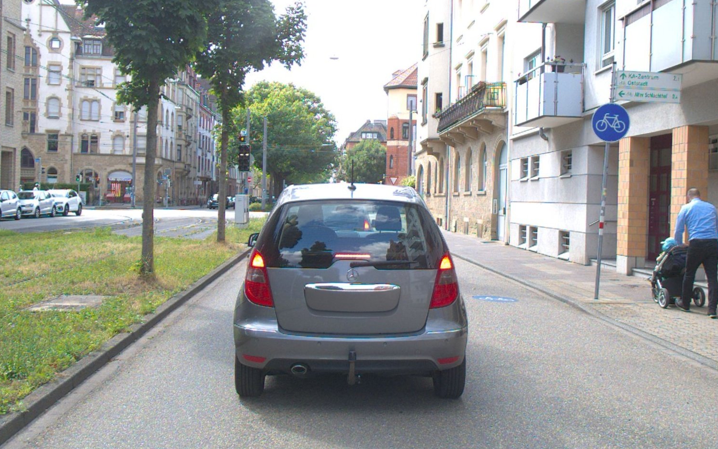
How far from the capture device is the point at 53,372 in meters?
6.13

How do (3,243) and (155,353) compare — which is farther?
(3,243)

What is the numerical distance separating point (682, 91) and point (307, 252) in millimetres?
8590

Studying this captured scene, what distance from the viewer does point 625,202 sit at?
54.8 ft

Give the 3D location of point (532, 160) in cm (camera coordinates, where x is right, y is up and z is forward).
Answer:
(543, 191, 2411)

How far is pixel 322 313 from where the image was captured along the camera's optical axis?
544 centimetres

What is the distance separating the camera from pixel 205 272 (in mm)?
14083

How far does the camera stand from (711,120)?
13.2m

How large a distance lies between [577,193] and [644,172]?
3.40 meters

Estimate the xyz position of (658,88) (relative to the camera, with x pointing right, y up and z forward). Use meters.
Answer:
(4.72, 2.03, 12.13)

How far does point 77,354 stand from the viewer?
6.86m

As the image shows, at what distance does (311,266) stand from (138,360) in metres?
2.48

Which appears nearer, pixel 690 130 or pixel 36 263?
pixel 690 130

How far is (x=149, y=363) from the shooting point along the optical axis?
702 cm

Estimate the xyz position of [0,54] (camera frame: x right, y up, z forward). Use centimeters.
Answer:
(-2161, 973, 4622)

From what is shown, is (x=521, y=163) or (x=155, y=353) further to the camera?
(x=521, y=163)

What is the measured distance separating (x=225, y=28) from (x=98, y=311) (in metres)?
12.3

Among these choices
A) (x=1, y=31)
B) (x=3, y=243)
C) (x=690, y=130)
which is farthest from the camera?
(x=1, y=31)

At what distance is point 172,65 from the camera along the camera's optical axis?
11.6 meters

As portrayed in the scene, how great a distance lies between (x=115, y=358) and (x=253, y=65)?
47.3ft

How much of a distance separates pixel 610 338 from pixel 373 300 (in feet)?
15.6

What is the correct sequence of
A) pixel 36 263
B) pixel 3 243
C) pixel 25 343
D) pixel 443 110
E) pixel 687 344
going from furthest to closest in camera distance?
pixel 443 110 → pixel 3 243 → pixel 36 263 → pixel 687 344 → pixel 25 343

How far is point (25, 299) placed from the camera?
9.97m
